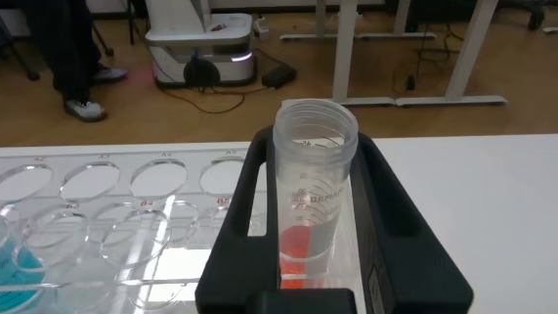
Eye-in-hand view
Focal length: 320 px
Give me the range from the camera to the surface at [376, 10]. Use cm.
The depth is 287.5 centimeters.
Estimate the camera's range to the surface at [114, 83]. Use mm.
Roughly 1916 millimeters.
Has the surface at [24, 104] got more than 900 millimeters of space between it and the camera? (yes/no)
yes
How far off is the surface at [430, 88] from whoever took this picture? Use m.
Somewhere near 1.771 meters.
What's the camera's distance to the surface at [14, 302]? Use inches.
Looks like 6.4 inches.
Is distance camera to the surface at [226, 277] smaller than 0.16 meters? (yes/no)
yes
